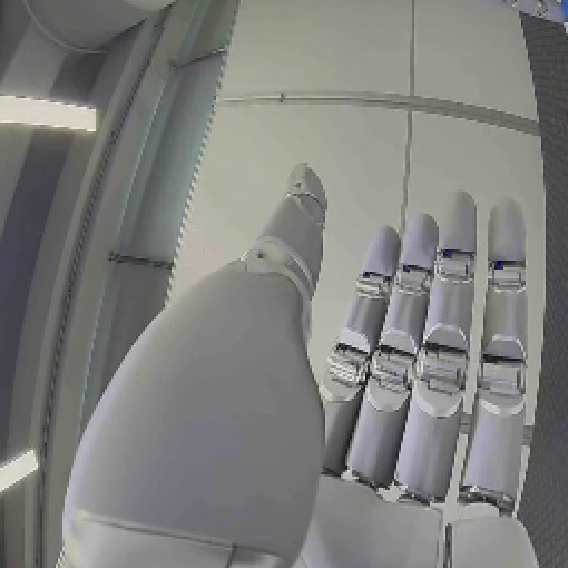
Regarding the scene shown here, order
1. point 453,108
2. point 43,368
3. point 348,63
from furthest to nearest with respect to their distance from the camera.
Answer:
point 43,368, point 348,63, point 453,108

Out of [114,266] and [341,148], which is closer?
[341,148]

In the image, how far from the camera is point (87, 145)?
1.72 m

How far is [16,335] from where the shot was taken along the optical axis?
1.64 m

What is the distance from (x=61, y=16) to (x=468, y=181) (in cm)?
246.3

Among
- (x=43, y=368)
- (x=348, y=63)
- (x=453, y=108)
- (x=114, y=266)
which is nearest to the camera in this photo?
(x=453, y=108)

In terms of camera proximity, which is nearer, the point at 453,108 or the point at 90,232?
the point at 453,108

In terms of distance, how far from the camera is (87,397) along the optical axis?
1771mm

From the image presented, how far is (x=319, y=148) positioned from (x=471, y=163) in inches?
21.94

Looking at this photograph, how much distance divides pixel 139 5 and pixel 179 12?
0.70m

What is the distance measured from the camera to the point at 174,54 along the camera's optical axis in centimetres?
210.7

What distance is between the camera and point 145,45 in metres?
1.91

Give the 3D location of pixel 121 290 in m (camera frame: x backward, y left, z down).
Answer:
(-1.904, 1.112, 0.029)

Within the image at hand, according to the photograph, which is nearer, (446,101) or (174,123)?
(446,101)

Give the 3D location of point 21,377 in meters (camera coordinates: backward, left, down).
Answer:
(-1.620, 1.850, 0.504)

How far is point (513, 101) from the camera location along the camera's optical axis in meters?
0.86

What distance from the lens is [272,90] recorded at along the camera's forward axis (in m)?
1.25

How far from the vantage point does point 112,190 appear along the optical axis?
1.86m

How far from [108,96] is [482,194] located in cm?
227.2

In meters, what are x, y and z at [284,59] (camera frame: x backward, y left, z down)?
(-1.261, 0.000, -0.830)

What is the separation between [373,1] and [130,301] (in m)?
1.95

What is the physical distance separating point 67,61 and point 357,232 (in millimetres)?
2447

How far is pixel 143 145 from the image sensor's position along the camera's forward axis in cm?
203.4
